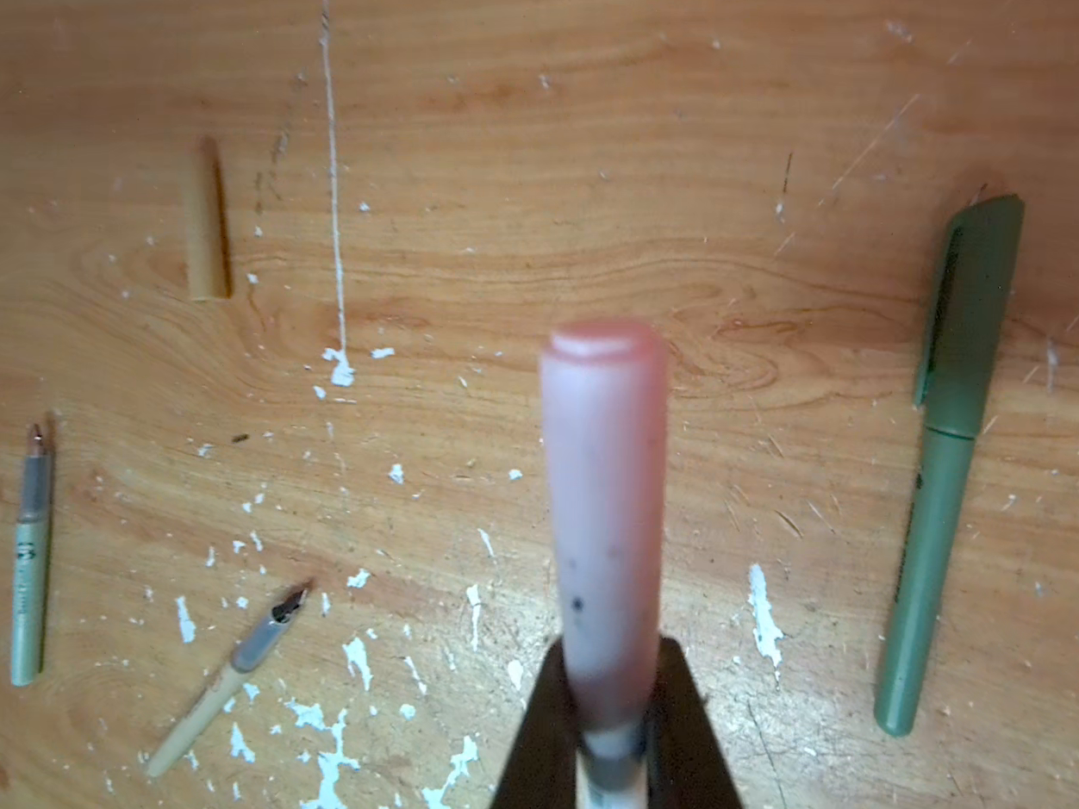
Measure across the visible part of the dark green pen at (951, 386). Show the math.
Physical size ≈ 13.6 cm
Edge pixels: (882, 727), (990, 199)
Apparent size = √((990 - 882)² + (727 - 199)²) = 539 px
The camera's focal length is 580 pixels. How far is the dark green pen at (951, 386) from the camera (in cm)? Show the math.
Depth = focal length · physical size / apparent size = 580 · 13.6 / 539 = 14.6 cm
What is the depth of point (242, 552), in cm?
24.8
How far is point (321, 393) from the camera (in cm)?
23.1
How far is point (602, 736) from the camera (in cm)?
7.7
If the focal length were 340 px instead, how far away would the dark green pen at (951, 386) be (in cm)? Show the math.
Depth = focal length · physical size / apparent size = 340 · 13.6 / 539 = 8.6 cm
